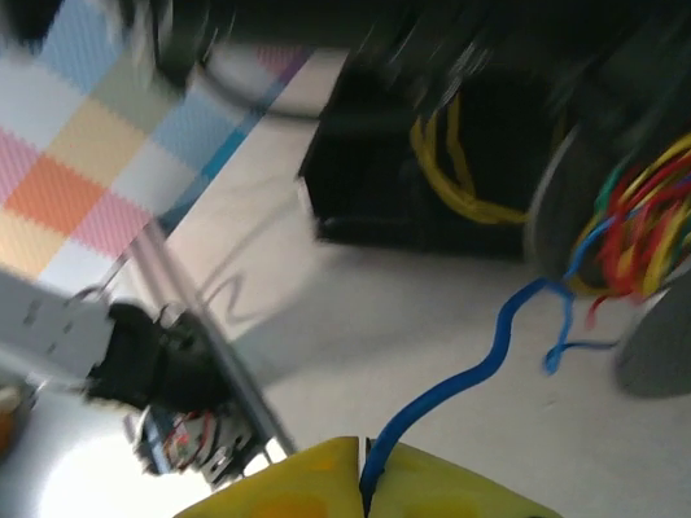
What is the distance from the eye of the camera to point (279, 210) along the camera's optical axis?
574 millimetres

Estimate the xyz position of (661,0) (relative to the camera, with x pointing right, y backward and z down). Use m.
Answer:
(0.071, -0.114, -0.058)

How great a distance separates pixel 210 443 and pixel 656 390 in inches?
15.23

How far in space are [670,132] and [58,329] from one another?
0.385 metres

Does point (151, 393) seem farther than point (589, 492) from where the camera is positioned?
Yes

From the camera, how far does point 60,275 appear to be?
712 millimetres

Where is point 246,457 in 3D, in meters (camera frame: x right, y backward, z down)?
(-0.088, -0.449, 0.177)

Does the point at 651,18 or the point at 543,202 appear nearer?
the point at 651,18

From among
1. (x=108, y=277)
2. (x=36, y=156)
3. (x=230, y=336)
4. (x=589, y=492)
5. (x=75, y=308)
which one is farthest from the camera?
(x=108, y=277)

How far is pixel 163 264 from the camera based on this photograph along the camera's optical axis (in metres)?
0.666

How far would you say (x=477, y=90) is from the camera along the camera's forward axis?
390 millimetres

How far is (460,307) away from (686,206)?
0.218 m

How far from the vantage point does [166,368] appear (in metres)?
0.448

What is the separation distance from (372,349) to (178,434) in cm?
23.0

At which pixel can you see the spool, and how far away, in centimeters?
(672, 220), 18.8 centimeters

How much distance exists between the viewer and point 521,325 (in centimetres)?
35.6

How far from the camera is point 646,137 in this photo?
12.1 centimetres

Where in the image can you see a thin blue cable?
(464, 381)

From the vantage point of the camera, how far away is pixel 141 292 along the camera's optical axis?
671mm
